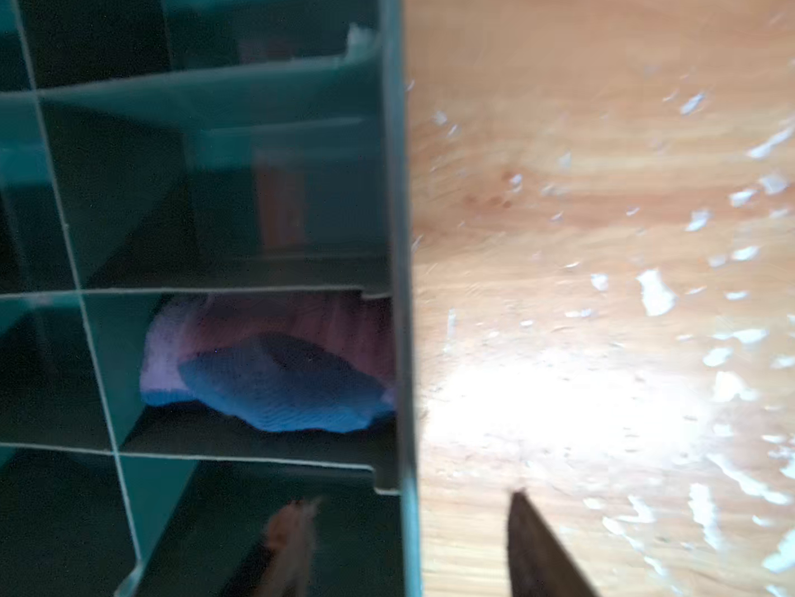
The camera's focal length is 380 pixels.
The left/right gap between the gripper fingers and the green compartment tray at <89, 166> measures 11.1 cm to the left.
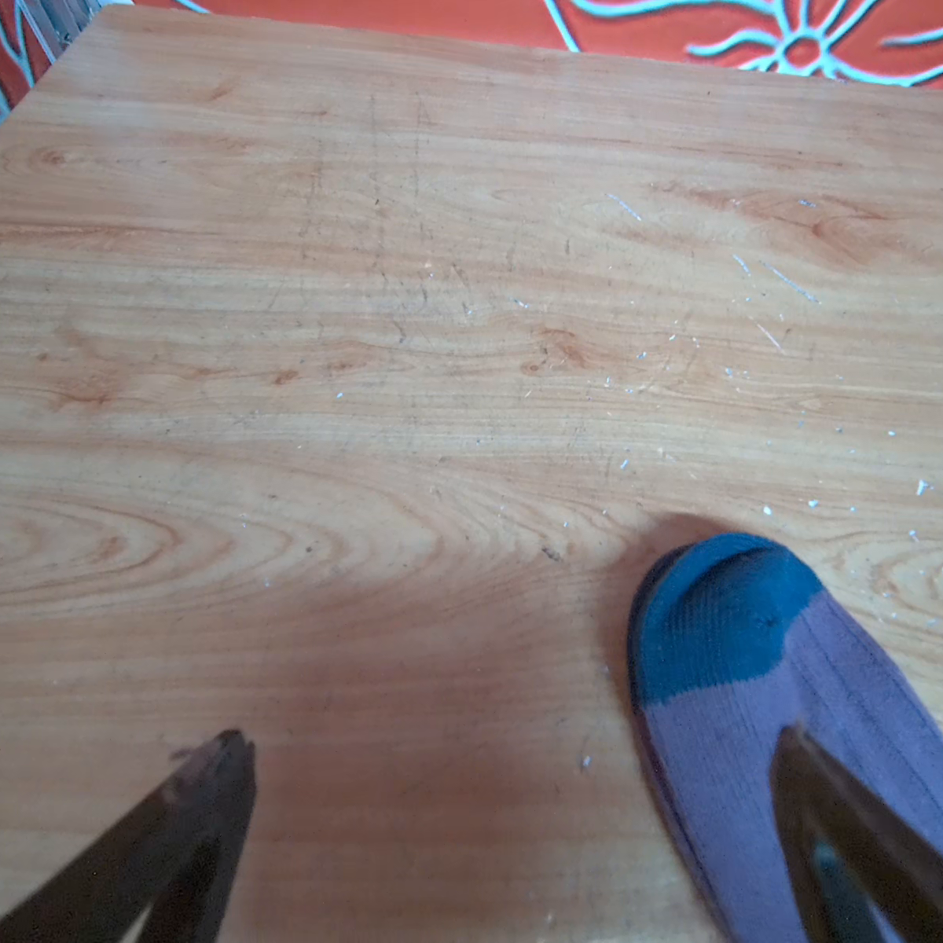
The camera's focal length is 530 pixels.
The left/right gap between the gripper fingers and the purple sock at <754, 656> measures 7.1 cm to the right.
